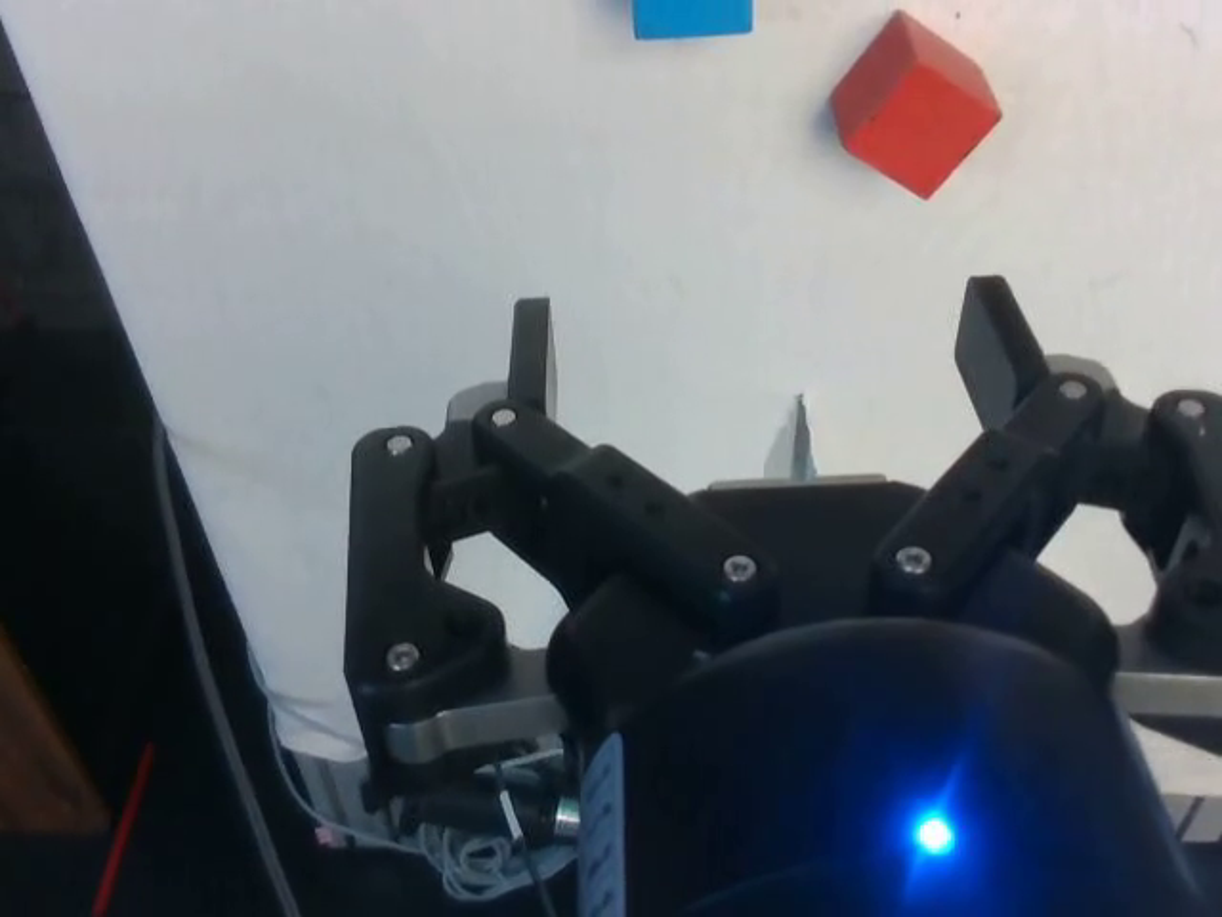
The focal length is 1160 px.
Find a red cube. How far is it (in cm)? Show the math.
Pixel: (913, 106)
Edges: (868, 165), (959, 50)
Apparent size = √((959 − 868)² + (165 − 50)²) = 147 px
True size ≈ 6.6 cm
Depth = focal length × true size ÷ apparent size = 1160 × 6.6 ÷ 147 = 52.1 cm
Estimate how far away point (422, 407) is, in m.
0.684
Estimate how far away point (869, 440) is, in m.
0.698
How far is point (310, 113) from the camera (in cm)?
55.7
